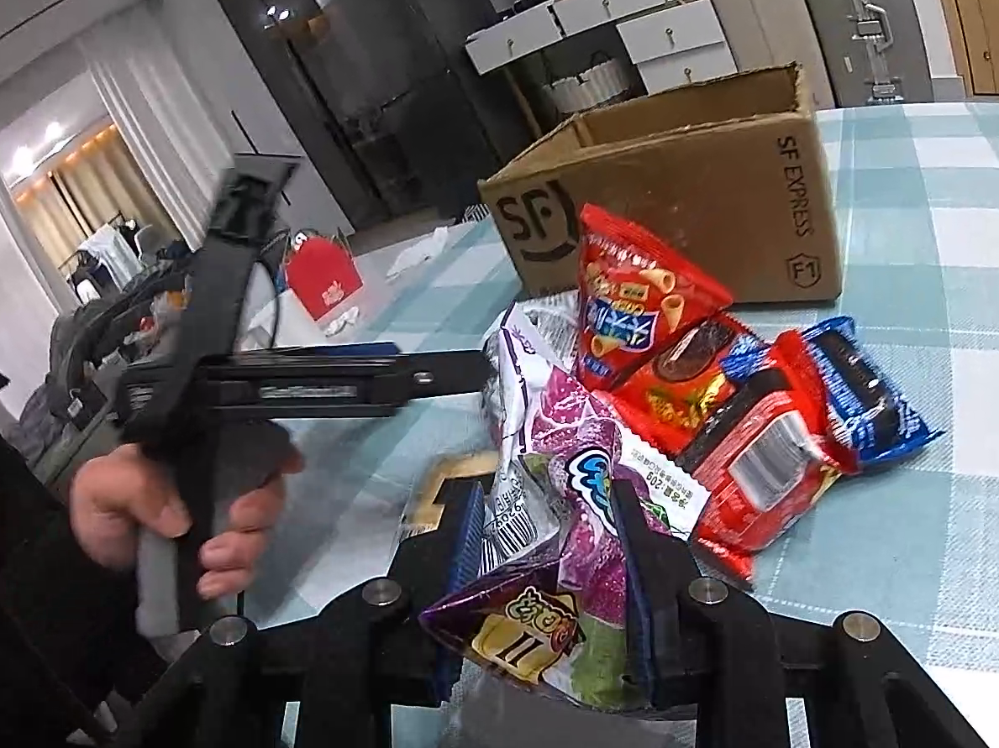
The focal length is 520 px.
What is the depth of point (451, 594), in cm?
8.1
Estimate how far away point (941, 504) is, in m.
0.137
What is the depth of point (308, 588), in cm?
24.5
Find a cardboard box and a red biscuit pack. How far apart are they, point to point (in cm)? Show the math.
Cardboard box: pixel (719, 168), depth ~ 21.4 cm
Red biscuit pack: pixel (640, 293), depth ~ 23.0 cm
Offset in the image plane ~ 6.8 cm
Depth offset = 23.0 - 21.4 = 1.6 cm
Straight-line distance = sqrt(offset in the image plane**2 + depth offset**2) = sqrt(6.8**2 + 1.6**2) = 7.0 cm
